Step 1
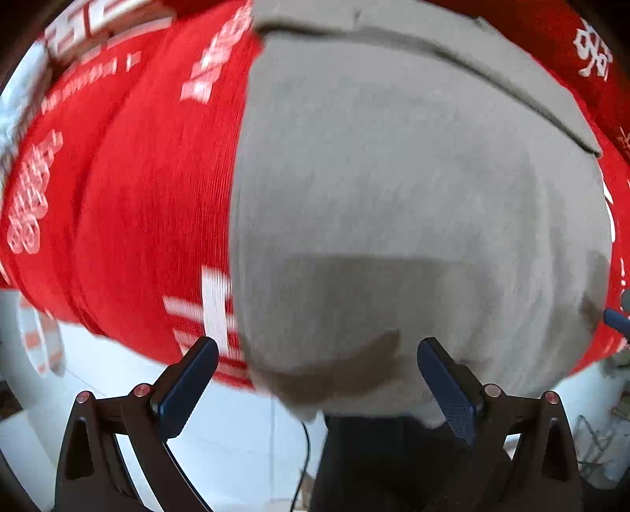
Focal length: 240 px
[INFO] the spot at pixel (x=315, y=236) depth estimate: 0.139 m
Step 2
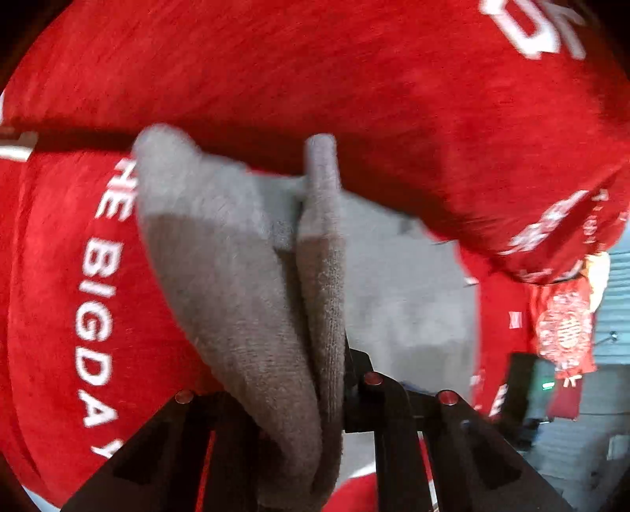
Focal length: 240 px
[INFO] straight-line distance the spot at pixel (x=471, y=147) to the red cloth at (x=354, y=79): 0.111 m
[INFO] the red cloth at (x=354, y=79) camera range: 0.107 m
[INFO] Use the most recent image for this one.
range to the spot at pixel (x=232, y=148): 0.168 m
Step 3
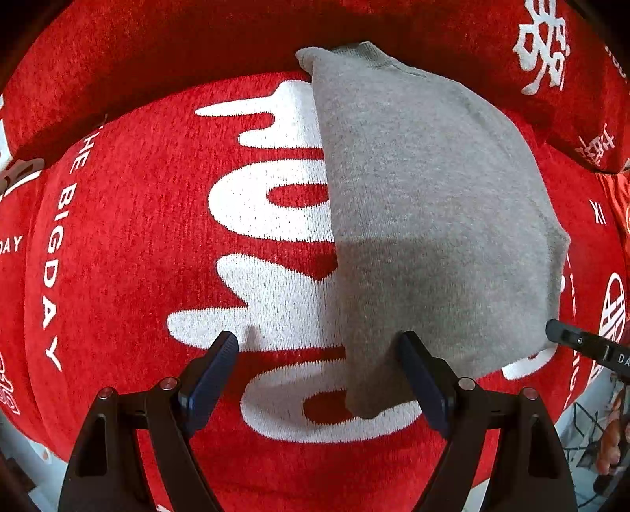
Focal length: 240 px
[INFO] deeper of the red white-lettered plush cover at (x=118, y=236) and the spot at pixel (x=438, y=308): the red white-lettered plush cover at (x=118, y=236)
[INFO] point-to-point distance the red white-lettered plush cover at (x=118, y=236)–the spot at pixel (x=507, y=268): 0.275 m
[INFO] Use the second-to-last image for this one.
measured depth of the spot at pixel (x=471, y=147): 0.149 m
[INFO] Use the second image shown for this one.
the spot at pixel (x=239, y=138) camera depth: 0.155 m
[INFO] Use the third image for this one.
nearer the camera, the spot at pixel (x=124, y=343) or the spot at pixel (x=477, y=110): the spot at pixel (x=124, y=343)
